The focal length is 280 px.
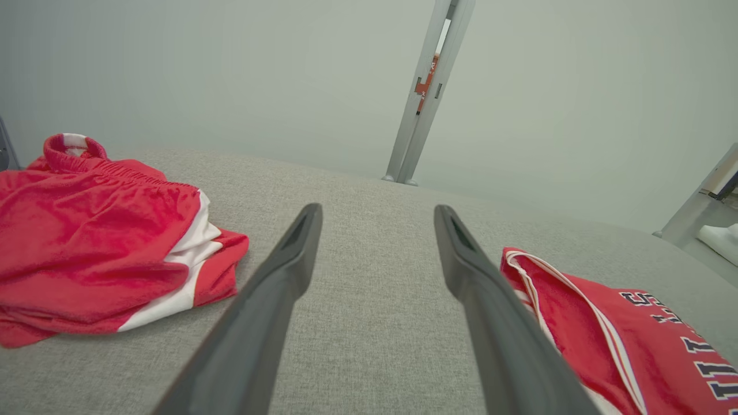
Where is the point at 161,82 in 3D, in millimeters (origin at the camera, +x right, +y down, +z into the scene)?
(-468, -264, 621)

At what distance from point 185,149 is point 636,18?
973 millimetres

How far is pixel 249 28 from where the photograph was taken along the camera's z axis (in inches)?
22.83

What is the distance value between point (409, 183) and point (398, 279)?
559 mm

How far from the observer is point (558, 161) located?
78.3 centimetres

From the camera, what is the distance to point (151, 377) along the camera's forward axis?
159mm

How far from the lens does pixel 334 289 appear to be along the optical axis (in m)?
0.238

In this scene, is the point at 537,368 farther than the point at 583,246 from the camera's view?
No

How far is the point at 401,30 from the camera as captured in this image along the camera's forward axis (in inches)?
23.58

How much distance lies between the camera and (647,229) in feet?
3.098

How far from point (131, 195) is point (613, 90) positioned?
977 millimetres

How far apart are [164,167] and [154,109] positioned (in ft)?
1.405

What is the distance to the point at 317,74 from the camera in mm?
634

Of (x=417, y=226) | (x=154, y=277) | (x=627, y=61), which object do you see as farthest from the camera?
(x=627, y=61)

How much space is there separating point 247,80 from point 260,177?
379 millimetres

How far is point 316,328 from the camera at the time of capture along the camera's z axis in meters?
0.206

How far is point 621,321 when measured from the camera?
0.224 m

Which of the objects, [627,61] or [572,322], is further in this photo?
[627,61]

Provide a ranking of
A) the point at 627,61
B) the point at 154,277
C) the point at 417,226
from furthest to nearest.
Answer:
the point at 627,61 → the point at 417,226 → the point at 154,277

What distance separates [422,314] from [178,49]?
2.337ft

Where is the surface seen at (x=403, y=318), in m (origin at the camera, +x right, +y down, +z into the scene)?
(0.029, 0.098, 0.229)

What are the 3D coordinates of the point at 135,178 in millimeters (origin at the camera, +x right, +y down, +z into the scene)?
(-192, -17, 227)

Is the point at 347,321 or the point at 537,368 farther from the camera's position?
the point at 347,321
